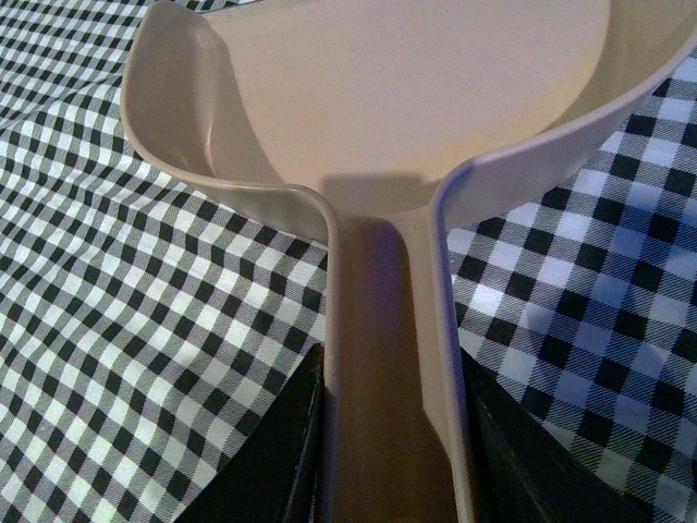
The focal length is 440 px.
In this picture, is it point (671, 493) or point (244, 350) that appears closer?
point (671, 493)

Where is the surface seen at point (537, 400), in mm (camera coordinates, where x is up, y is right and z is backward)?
(-47, 68, -154)

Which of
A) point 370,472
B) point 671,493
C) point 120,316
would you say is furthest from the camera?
point 120,316

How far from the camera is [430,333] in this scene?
0.298ft

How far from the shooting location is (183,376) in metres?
0.205

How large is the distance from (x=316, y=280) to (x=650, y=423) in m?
0.135

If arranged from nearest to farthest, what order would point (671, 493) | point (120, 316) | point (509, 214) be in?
point (671, 493), point (509, 214), point (120, 316)

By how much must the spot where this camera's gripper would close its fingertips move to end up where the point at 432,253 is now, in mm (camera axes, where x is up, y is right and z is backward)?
(24, 10, 6)

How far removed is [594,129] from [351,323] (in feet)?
0.238

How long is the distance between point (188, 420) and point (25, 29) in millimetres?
407

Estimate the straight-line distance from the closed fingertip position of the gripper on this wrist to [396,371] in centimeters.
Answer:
0.5

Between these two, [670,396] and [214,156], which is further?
[214,156]

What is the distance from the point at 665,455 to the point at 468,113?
0.140 m

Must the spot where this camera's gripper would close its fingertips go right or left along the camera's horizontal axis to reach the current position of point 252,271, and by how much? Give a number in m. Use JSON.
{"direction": "left", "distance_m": 0.055}

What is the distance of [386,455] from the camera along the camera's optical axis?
0.089 metres

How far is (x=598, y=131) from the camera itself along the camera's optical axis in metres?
0.104

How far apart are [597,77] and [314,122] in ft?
0.376

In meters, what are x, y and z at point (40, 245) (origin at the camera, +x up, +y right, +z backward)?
(0.014, -0.197, -0.276)

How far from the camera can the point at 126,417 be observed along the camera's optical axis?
209 mm

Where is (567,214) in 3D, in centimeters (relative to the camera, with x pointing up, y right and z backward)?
(2.1, 8.8, -17.3)

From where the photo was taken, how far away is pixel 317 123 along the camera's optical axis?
0.648 feet

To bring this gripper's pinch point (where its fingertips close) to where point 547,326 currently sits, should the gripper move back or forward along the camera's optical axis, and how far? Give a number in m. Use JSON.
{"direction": "forward", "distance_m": 0.060}

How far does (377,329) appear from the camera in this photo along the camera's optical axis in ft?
0.333

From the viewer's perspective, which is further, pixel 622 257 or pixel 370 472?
pixel 622 257

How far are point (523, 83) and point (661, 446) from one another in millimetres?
139

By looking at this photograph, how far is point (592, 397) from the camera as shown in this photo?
0.151m

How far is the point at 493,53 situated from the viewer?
0.180 m
